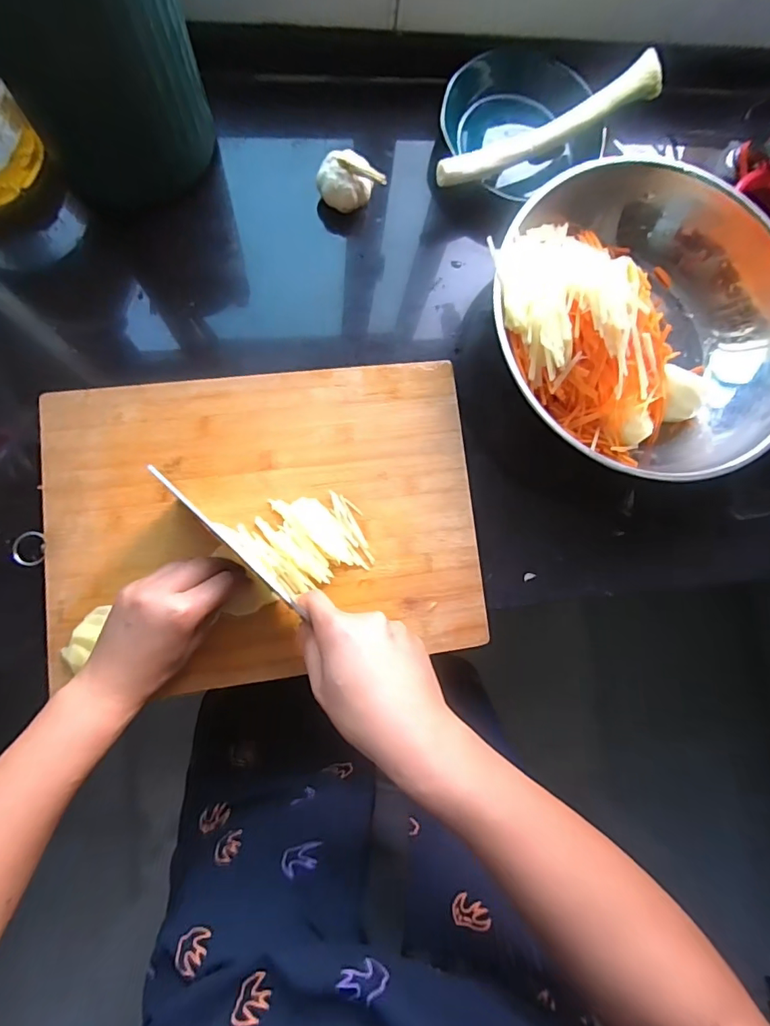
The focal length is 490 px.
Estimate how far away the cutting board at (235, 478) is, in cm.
44.1
